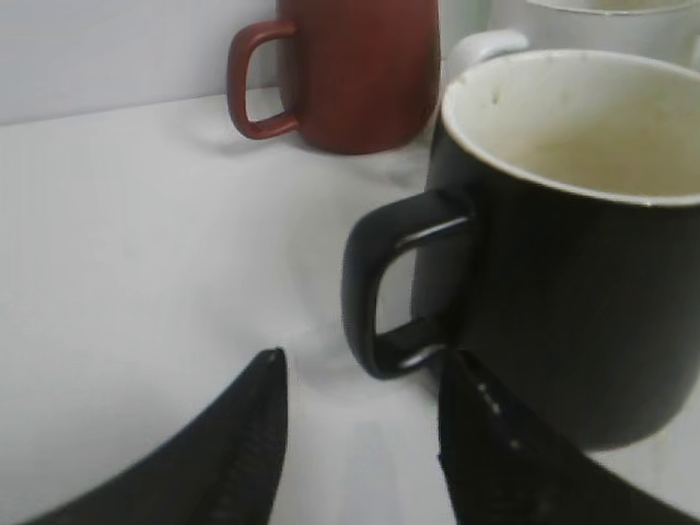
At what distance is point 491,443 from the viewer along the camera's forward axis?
83 mm

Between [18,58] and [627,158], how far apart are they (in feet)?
1.078

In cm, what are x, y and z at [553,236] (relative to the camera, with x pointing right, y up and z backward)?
(4.3, 0.2, -11.5)

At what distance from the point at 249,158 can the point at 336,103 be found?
5.9cm

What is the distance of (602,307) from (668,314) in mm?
15

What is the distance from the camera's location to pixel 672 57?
210 mm

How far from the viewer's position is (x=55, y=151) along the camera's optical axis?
0.308 metres

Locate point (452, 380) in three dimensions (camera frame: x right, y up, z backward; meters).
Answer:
(0.020, -0.026, -0.105)

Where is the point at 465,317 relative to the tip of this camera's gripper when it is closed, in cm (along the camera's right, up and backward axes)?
(2.8, 1.6, -2.4)

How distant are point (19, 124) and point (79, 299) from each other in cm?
18.7

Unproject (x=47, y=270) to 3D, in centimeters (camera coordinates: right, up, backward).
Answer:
(-12.6, -1.1, -22.7)

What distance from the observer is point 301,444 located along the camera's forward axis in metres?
0.161

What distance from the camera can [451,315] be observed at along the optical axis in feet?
0.490

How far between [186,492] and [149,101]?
1.091 ft

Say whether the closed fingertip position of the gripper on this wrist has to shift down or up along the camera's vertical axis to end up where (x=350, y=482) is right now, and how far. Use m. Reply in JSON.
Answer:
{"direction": "down", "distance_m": 0.031}

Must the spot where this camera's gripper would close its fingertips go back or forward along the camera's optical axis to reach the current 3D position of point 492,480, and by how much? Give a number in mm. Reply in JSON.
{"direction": "back", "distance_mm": 38}

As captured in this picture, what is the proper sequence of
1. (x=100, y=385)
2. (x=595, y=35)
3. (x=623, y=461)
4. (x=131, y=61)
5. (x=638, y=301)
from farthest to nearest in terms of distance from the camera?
(x=131, y=61) → (x=595, y=35) → (x=100, y=385) → (x=623, y=461) → (x=638, y=301)

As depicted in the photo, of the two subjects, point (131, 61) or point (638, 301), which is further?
point (131, 61)

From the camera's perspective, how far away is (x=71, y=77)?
333mm

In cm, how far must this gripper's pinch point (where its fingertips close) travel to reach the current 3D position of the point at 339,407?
5.3

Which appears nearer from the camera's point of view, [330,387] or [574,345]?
[574,345]

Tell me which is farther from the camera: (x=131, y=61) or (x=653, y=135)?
(x=131, y=61)

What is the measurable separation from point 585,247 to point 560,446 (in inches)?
1.88

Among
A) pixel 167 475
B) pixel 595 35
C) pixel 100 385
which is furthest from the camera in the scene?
pixel 595 35

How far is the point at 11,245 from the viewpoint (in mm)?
241

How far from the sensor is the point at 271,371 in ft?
0.336

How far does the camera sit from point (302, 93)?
0.907 feet
